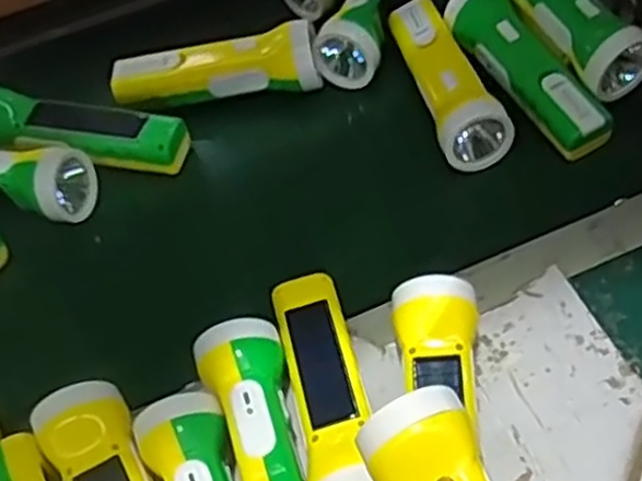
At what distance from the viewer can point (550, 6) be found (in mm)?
601

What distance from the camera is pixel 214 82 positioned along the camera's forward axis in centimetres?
66.3

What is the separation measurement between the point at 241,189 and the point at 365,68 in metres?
0.151

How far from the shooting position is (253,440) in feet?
1.413

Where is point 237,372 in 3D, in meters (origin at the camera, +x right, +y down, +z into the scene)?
(-0.048, 0.078, 0.458)

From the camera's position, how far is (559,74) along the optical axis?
58.4 centimetres

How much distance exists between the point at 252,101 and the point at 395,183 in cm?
13.9

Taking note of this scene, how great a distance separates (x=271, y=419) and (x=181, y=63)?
346 mm

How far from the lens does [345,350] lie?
472 millimetres

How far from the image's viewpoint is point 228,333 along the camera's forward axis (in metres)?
0.482

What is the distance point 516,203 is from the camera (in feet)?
2.217

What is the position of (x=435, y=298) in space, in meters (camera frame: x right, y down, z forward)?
(0.069, 0.036, 0.462)

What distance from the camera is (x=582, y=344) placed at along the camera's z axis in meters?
0.480

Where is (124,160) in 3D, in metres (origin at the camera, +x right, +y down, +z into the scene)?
(-0.149, -0.058, 0.640)

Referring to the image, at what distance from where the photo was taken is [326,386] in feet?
1.498
